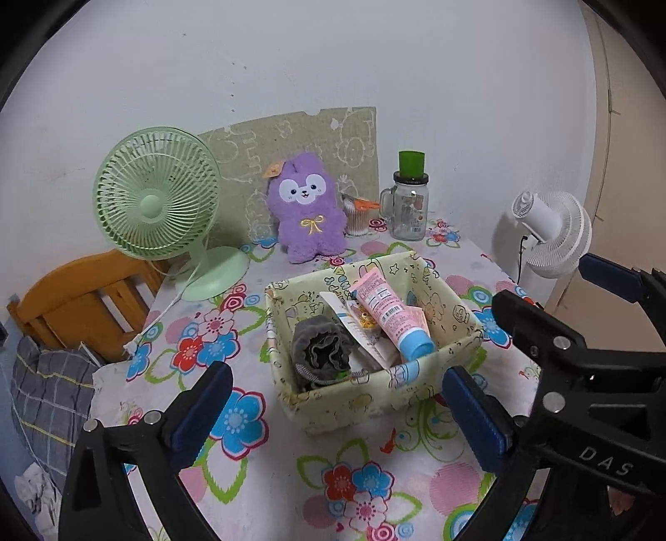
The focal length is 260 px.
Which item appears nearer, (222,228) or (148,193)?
(148,193)

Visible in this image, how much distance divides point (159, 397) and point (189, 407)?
0.310 m

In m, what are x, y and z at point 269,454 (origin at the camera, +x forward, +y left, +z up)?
(0.230, 0.072, -0.176)

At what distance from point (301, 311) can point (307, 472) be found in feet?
0.634

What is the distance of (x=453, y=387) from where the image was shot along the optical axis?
10.0 cm

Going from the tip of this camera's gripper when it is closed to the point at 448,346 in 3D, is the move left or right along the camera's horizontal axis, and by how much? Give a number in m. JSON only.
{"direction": "right", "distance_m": 0.098}

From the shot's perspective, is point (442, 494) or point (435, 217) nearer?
point (442, 494)

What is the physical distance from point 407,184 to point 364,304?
0.299m

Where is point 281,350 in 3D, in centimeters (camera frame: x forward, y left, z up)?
(23.3, 5.1, -5.6)

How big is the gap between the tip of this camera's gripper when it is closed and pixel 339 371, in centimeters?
11.3

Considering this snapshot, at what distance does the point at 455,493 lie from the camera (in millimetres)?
174

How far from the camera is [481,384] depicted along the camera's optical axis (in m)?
0.264

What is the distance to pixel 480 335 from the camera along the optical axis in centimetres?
21.0

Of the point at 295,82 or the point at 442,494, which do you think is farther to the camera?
the point at 295,82

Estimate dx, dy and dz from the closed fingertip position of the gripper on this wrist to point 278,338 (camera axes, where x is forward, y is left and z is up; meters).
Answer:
(0.114, 0.056, -0.011)

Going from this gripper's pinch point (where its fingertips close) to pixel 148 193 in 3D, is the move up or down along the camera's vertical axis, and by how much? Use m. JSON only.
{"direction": "up", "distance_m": 0.169}

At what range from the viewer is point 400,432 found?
9.40 inches

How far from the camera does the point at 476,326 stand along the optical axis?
0.219 m

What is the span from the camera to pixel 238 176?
49.2cm

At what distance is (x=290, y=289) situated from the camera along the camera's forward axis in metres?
0.300

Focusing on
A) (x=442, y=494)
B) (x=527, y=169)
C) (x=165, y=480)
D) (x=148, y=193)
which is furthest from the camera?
(x=527, y=169)

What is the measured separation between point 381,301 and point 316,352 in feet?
0.282

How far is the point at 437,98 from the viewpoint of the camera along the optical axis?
455mm

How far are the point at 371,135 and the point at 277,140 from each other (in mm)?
210

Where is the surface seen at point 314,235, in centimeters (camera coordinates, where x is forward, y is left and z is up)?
(47.2, 3.9, 10.5)

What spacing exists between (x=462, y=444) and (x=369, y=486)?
0.354 feet

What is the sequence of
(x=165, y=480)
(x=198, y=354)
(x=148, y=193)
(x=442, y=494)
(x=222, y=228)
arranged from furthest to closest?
(x=222, y=228) → (x=198, y=354) → (x=148, y=193) → (x=442, y=494) → (x=165, y=480)
